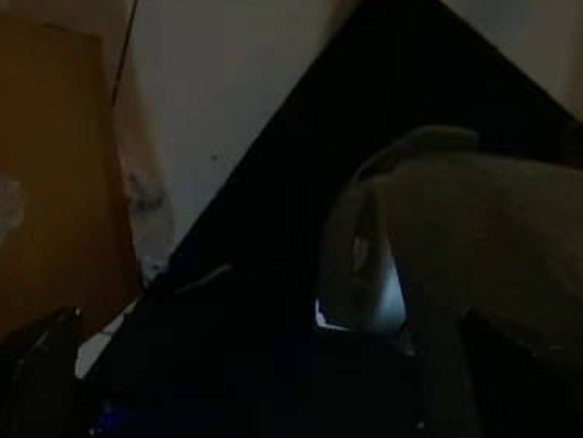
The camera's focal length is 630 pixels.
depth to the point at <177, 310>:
62.4 cm.
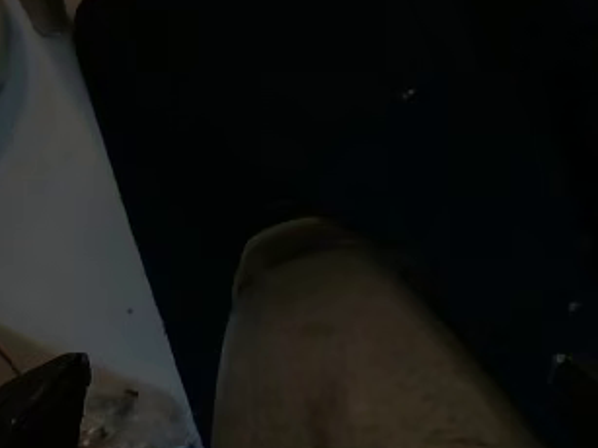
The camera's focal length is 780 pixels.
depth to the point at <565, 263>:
64.1 cm.
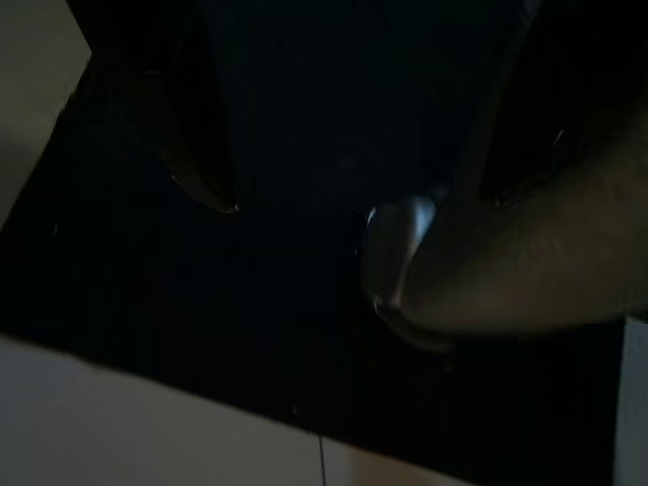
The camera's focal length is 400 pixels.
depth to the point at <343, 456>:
55.8 cm.
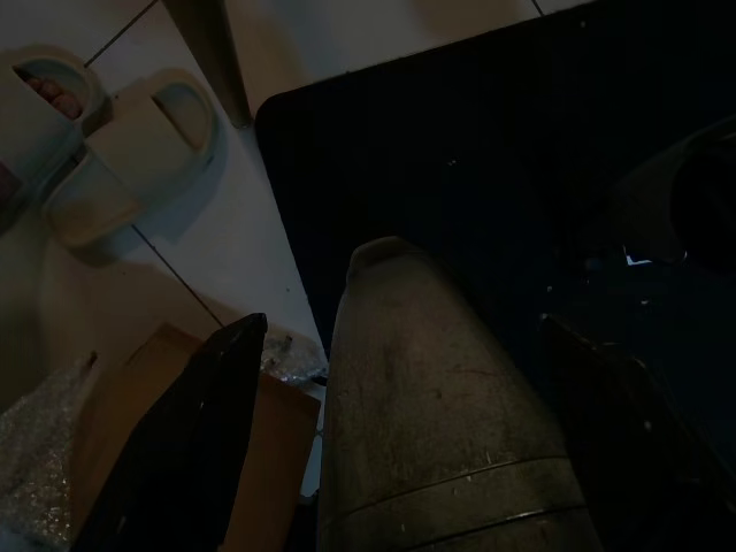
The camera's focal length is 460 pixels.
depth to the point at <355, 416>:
13.5 cm.
